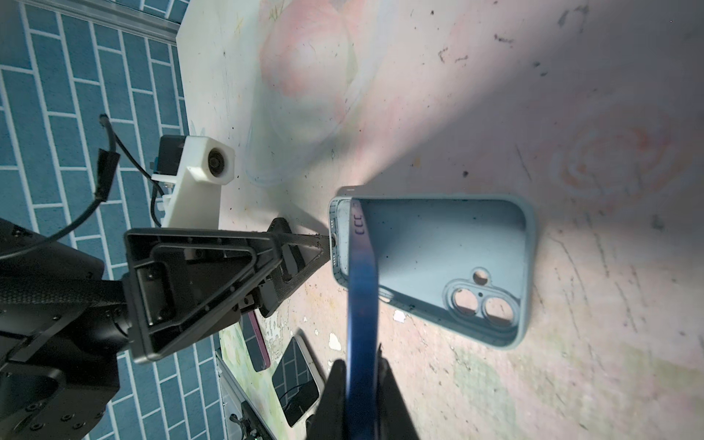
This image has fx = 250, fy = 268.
Tell me the distance from the camera to the point at <457, 225>. In centimetres, please. Round it. Number only.
14

How far into the scene is the point at <457, 319>, counting from the camera, in centimetres? Round it. Number only.
15

What's the depth of the point at <556, 93> in this frame, in centimetres? Round it. Number only.
11

